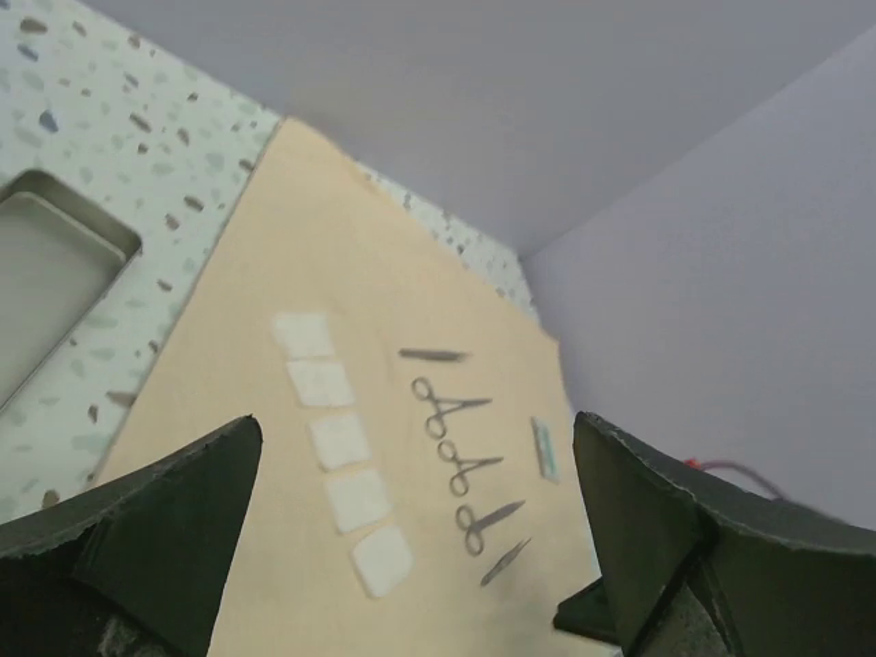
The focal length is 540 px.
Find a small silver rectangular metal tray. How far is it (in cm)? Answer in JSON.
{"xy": [65, 249], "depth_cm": 39.0}
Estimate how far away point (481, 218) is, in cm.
96.8
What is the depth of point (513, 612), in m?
0.57
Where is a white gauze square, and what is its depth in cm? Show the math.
Location: (357, 496)
Endpoints: (350, 475), (367, 524)
Size in pixels = √((367 − 350)² + (524 − 475)²) = 52 px
Actual size ≈ 4.6 cm
Distance from the camera = focal length × actual size / size in pixels = 540 × 4.6 / 52 = 47.8 cm
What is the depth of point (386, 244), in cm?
72.3
